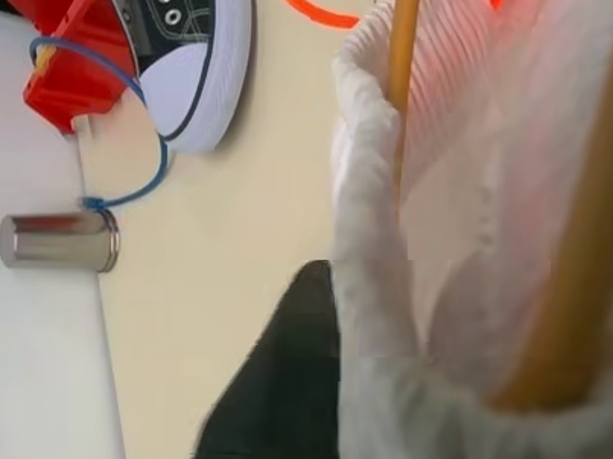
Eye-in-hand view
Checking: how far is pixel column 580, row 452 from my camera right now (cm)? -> About 6.0 cm.
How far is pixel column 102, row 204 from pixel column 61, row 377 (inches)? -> About 6.4 in.
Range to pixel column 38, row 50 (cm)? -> About 49.0 cm.
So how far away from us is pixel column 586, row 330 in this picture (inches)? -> About 2.9 in.
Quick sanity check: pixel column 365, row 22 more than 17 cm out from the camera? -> No.
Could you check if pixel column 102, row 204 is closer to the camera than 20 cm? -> No.
